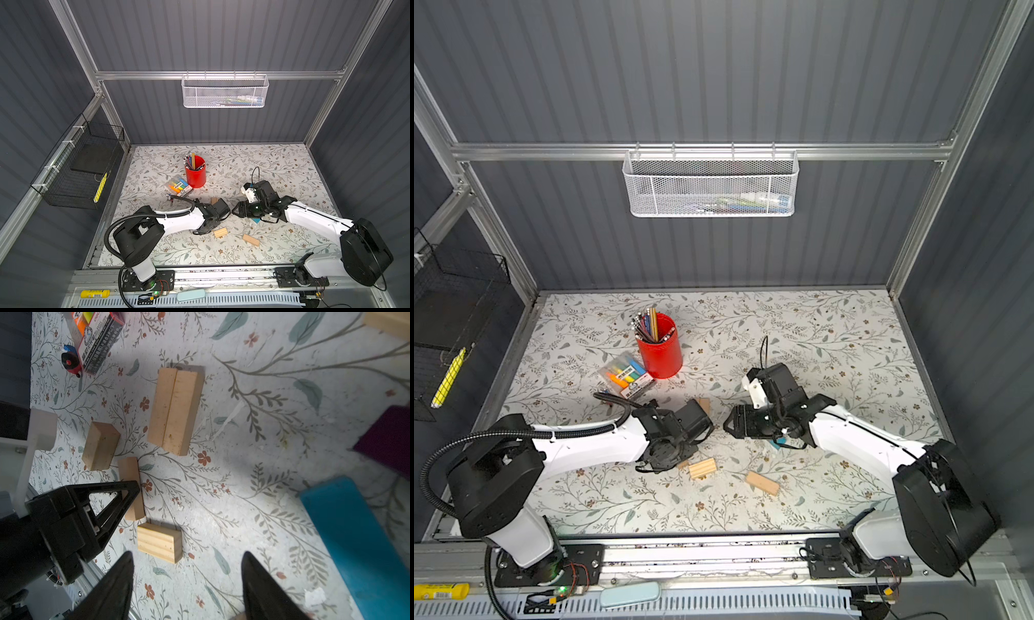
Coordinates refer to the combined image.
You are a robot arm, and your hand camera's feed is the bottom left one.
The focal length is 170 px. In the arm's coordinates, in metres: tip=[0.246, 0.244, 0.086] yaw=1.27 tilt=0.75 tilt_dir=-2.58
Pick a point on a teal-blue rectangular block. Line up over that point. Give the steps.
Teal-blue rectangular block: pixel (357, 543)
Where the gripper would land: (234, 520)
Error right in the picture ≈ 0.080 m
Error up in the picture ≈ 0.005 m, after correcting for the viewing angle (in raw pixels, the point is below the landing spot)
Picture right, in the arm's axes = (cos(yaw), sin(yaw)) = (cos(1.27), sin(1.27)) = (0.296, 0.955)
Picture up, in the arm's axes = (-sin(yaw), cos(yaw)) = (-0.955, 0.296)
Move = error right * picture right + error up * picture up = 0.080 * (0.296, 0.955) + 0.005 * (-0.955, 0.296) = (0.019, 0.078) m
Goal = tip + move = (0.246, 0.244) + (0.019, 0.078) = (0.265, 0.322) m
Length of the move = sqrt(0.019^2 + 0.078^2) = 0.080 m
Lined up before the move (within 0.02 m)? 0.080 >= 0.02, so no
